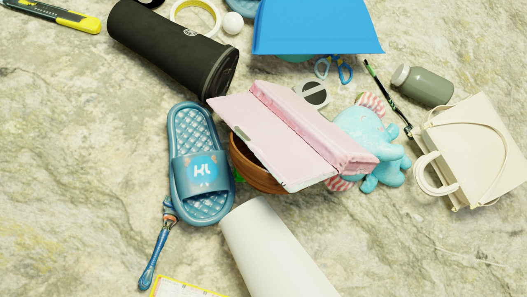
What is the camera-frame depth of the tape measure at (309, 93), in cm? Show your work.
Opposite edges: (303, 79), (322, 107)
True size parallel to the image plane ~ 6.3 cm
Apparent size = sqrt((322 - 303)**2 + (107 - 79)**2) = 34 px
Focal length ~ 380 px
Depth = focal length * true size / apparent size = 380 * 6.3 / 34 = 70.4 cm
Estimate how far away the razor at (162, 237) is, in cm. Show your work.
Opposite edges: (171, 198), (142, 290)
True size parallel to the image plane ~ 14.6 cm
Apparent size = sqrt((171 - 142)**2 + (290 - 198)**2) = 96 px
Depth = focal length * true size / apparent size = 380 * 14.6 / 96 = 57.8 cm
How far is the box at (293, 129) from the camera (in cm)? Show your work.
Opposite edges: (207, 100), (378, 162)
True size parallel to the image plane ~ 27.6 cm
Apparent size = sqrt((378 - 207)**2 + (162 - 100)**2) = 182 px
Depth = focal length * true size / apparent size = 380 * 27.6 / 182 = 57.6 cm
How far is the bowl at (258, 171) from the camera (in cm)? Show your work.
Opposite edges: (230, 132), (287, 194)
True size parallel to the image plane ~ 12.7 cm
Apparent size = sqrt((287 - 230)**2 + (194 - 132)**2) = 84 px
Depth = focal length * true size / apparent size = 380 * 12.7 / 84 = 57.5 cm
